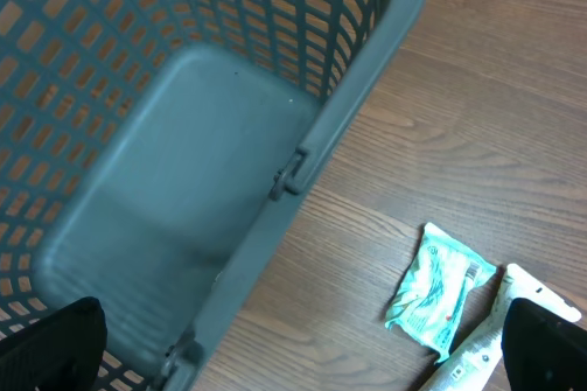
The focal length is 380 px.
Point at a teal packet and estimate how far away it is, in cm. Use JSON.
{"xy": [449, 270], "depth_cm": 40.1}
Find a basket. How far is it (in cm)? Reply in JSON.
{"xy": [133, 92], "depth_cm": 45.2}
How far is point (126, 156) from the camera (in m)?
0.47
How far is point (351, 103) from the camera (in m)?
0.18
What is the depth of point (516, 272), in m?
0.40
